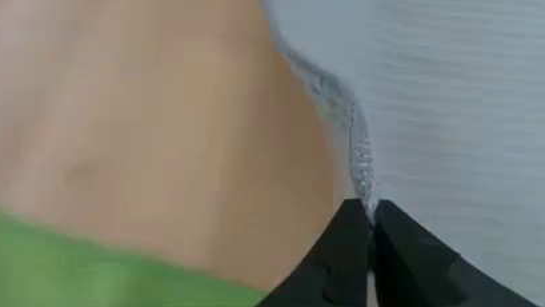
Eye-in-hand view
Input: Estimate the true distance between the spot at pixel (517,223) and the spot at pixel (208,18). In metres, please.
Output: 0.183 m
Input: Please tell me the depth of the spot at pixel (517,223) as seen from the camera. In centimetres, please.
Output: About 17.2 cm.
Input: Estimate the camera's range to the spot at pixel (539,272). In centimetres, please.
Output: 16.3 cm.
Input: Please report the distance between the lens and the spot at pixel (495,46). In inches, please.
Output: It's 8.1 in away.
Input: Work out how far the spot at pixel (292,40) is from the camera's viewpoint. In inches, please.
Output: About 8.6 in.
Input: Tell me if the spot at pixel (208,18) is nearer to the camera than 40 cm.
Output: Yep.
